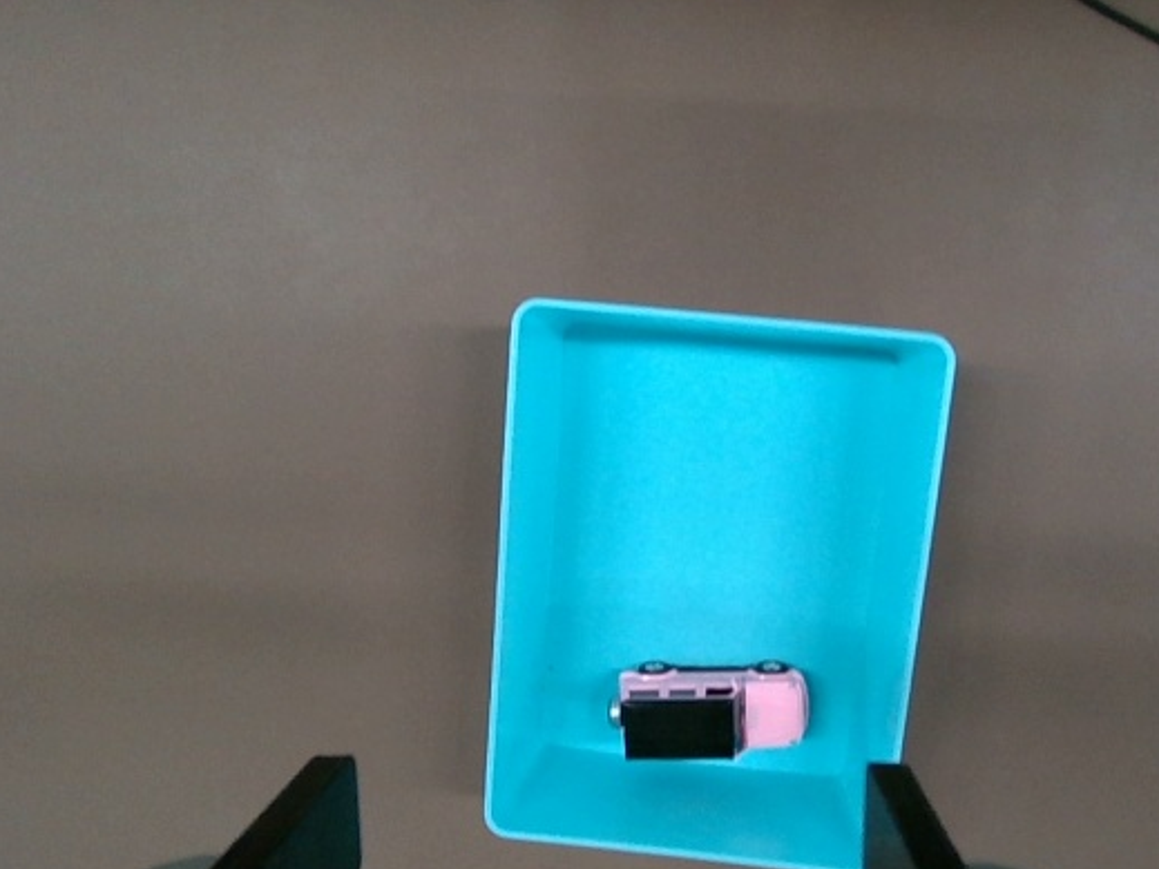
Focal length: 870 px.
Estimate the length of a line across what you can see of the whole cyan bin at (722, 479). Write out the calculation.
Actual span ~ 24.1 cm
Edges: (500, 560), (920, 609)
Span in the image = sqrt((920 - 500)**2 + (609 - 560)**2) = 423 px
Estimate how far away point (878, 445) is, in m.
0.561
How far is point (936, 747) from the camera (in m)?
0.589
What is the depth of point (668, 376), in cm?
56.8
